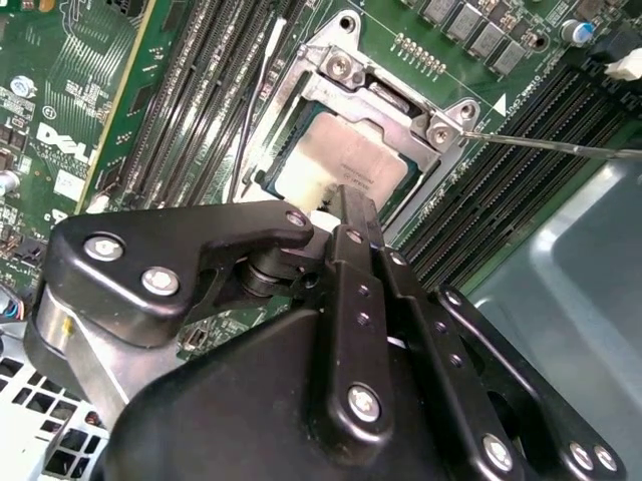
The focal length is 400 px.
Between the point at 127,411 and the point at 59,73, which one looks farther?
the point at 59,73

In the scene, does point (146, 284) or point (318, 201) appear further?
point (318, 201)

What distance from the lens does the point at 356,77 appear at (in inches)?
5.66

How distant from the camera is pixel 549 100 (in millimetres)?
148

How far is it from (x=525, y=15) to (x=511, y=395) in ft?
0.407

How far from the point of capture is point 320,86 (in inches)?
5.62

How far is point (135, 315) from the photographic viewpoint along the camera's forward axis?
0.215 ft

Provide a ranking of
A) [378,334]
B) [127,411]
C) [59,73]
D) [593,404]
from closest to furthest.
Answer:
1. [127,411]
2. [378,334]
3. [593,404]
4. [59,73]

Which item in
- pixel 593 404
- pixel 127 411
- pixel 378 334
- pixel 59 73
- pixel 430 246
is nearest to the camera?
pixel 127 411

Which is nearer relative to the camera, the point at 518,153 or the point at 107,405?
the point at 107,405

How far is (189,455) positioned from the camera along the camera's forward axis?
5.0cm

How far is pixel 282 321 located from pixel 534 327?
0.122 meters

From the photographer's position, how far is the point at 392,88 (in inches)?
5.70

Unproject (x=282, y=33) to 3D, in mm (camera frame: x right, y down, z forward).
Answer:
(-13, -72, 138)

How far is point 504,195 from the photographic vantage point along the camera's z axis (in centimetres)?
16.9

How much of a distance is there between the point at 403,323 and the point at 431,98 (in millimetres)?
93

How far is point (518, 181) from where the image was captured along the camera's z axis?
6.49 inches

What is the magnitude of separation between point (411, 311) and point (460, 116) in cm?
9.0

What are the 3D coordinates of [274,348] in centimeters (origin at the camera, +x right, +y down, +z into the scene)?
(-0.8, 2.0, 7.3)

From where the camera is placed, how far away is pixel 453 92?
5.87 inches

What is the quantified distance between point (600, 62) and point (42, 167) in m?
0.216

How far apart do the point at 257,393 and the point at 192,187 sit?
12.3cm

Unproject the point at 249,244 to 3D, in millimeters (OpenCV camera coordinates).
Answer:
(-17, 1, 98)
